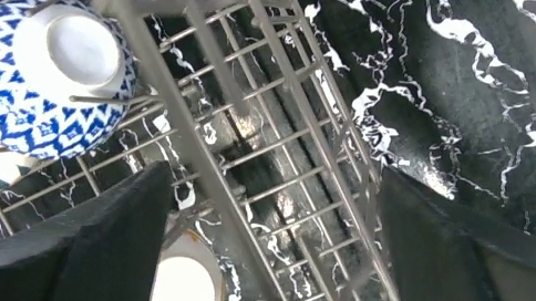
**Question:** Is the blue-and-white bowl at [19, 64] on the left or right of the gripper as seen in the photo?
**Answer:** Left

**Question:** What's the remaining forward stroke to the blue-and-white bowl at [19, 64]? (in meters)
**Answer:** 0.102 m

